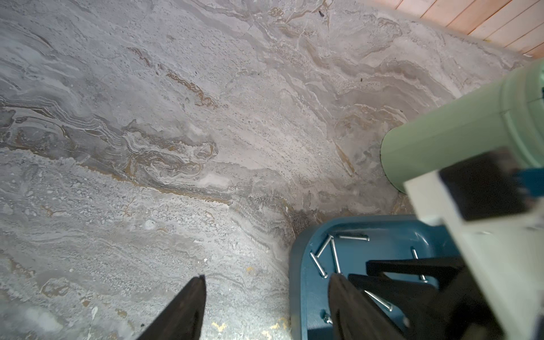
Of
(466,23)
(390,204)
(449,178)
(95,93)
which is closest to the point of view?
(449,178)

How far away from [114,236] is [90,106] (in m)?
0.136

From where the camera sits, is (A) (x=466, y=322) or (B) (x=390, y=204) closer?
(A) (x=466, y=322)

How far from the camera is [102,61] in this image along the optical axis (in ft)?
0.725

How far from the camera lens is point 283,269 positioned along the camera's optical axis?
22.9cm

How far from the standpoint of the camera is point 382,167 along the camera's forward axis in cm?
28.5

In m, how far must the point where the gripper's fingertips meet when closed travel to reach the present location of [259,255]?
0.137

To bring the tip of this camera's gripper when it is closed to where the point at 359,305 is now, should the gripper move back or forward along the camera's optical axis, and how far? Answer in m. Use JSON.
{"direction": "back", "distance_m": 0.025}

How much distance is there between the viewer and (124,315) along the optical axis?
0.187 m

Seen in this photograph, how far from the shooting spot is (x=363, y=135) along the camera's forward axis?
287 mm

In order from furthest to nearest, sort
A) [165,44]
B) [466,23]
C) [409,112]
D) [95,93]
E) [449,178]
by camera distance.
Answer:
1. [466,23]
2. [409,112]
3. [165,44]
4. [95,93]
5. [449,178]

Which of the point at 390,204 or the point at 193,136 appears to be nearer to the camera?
the point at 193,136

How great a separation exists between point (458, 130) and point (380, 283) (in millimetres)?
162

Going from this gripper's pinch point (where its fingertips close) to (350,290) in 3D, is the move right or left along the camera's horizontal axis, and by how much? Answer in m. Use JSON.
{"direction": "right", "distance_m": 0.035}

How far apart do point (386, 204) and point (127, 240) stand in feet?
1.079

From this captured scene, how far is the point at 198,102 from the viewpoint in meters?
0.238

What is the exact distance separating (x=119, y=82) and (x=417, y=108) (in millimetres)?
438

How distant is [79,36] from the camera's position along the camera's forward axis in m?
0.220

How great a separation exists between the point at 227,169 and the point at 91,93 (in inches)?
6.64

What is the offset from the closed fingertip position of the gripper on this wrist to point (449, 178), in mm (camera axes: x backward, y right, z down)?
(-12, 103, -48)

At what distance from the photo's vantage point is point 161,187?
0.214 m

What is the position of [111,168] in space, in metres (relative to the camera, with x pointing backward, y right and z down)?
(-0.206, -0.168, -0.006)

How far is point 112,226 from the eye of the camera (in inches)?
7.76

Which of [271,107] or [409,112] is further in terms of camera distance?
[409,112]

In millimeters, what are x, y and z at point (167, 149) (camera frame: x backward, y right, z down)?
(-221, -116, -26)

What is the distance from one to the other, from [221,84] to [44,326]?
0.289 m

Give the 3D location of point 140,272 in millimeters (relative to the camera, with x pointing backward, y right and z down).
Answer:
(-196, -131, 95)
